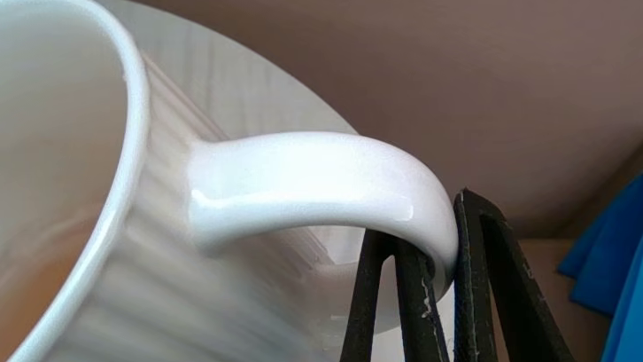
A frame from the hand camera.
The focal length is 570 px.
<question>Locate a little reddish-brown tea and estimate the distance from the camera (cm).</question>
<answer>(13, 297), 15.2 centimeters</answer>
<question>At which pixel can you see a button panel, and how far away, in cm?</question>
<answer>I'd need a view that shows the button panel, and this one doesn't.</answer>
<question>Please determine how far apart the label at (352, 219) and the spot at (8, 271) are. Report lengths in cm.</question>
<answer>This photo doesn't show any label.</answer>
